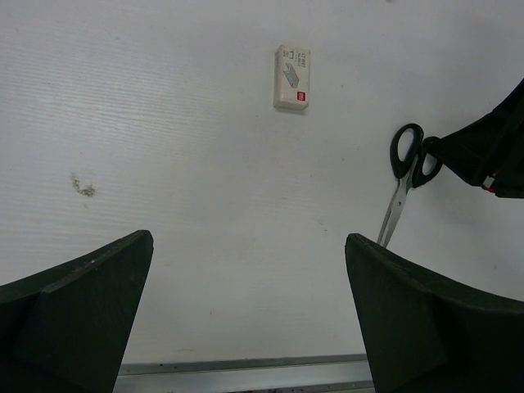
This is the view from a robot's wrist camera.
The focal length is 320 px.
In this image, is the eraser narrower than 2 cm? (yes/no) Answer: No
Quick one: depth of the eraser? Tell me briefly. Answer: I'd estimate 29.1 cm.
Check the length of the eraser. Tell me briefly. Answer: close to 5.7 cm
